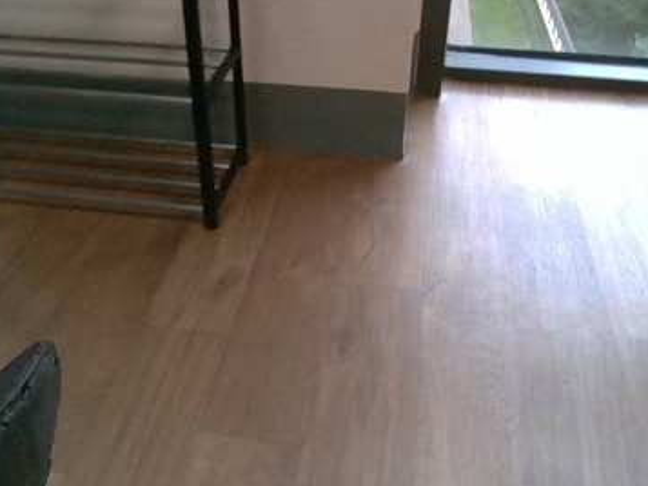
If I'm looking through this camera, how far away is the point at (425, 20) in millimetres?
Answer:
1323
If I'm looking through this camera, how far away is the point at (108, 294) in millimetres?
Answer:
890
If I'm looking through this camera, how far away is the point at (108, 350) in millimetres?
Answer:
814
